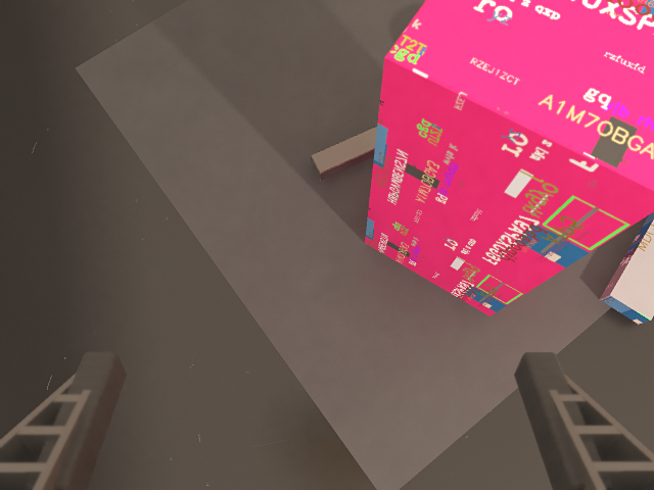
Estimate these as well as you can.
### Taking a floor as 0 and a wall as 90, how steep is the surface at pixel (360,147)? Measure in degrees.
1°

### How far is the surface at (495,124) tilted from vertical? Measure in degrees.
0°

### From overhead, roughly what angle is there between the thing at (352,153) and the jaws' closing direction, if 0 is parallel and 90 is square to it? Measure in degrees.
26°

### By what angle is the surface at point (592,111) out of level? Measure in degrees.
0°

